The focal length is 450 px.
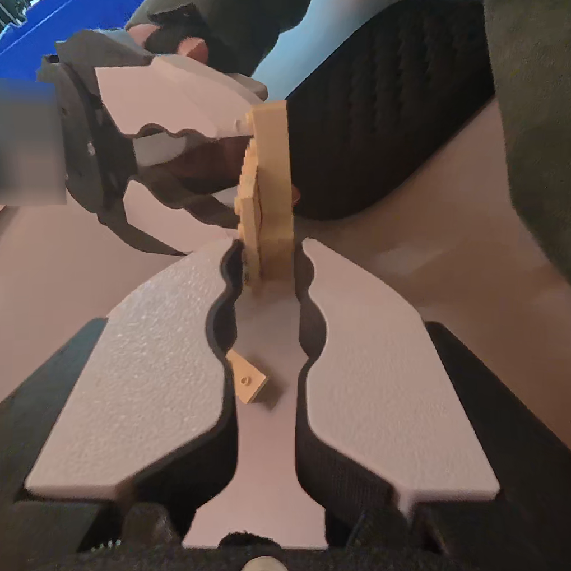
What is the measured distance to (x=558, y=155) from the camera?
175 millimetres

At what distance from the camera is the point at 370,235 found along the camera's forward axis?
0.250m

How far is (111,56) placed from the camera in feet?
0.583

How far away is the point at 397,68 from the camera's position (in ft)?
0.931

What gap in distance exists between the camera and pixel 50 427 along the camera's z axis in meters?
0.070

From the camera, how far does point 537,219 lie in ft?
0.626

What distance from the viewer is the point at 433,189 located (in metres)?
0.247

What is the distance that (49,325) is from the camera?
1.145 ft
